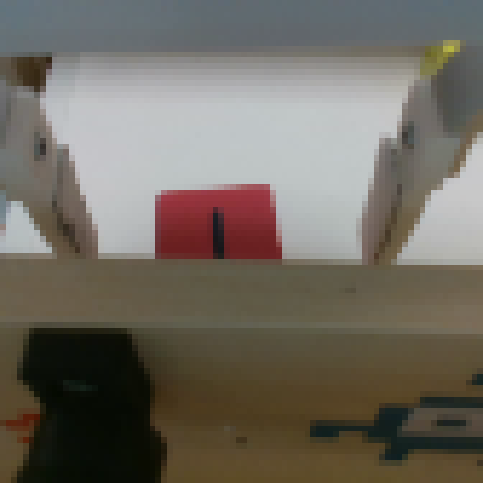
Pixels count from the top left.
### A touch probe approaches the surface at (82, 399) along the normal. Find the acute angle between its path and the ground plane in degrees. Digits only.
23

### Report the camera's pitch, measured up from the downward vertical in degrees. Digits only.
33

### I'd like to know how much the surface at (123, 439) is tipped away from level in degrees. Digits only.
32

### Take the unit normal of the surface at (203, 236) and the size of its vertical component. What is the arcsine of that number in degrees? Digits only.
89

